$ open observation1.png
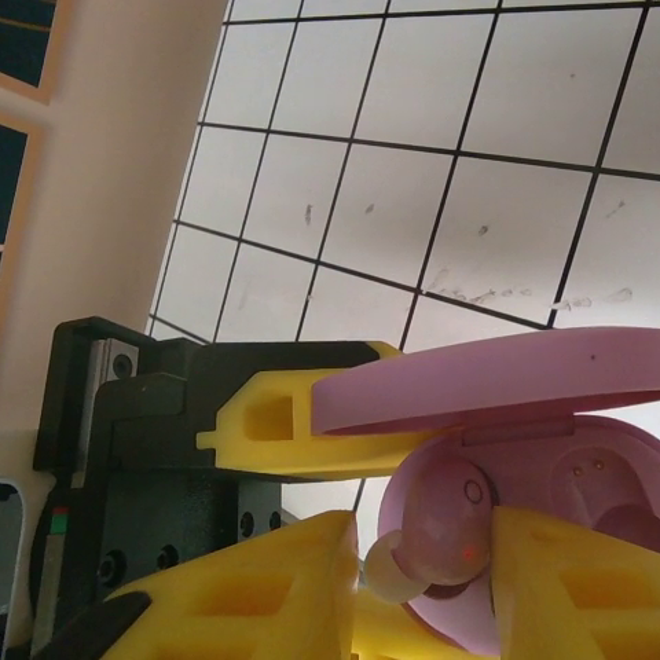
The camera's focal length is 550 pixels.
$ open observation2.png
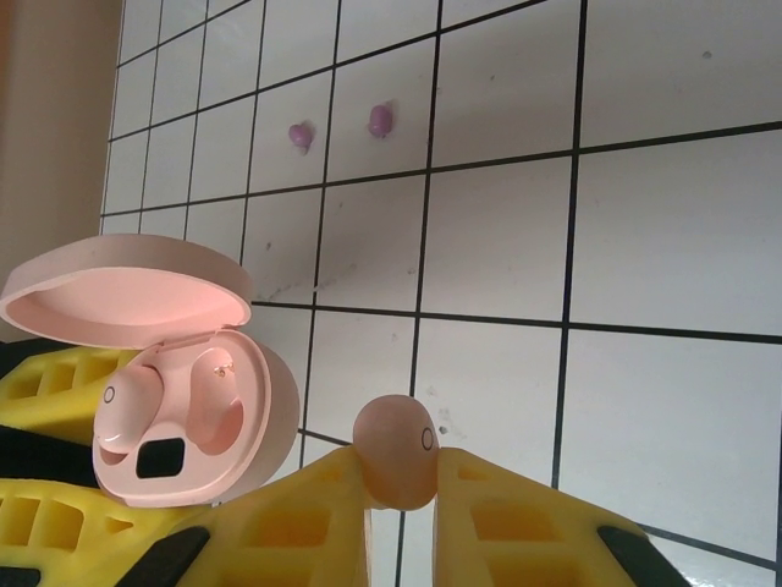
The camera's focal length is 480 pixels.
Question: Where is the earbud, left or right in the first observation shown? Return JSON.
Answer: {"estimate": "right"}

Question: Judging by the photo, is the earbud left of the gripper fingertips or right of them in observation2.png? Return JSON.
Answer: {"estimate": "left"}

